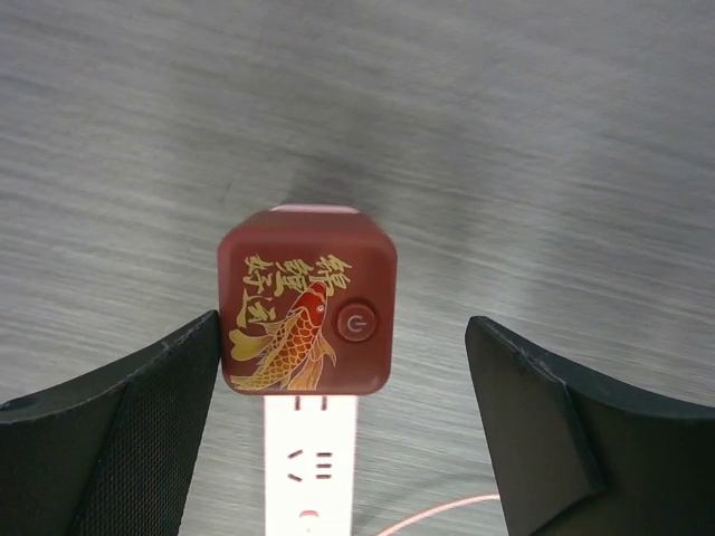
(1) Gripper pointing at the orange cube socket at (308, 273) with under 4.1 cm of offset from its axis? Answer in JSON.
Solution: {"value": true}
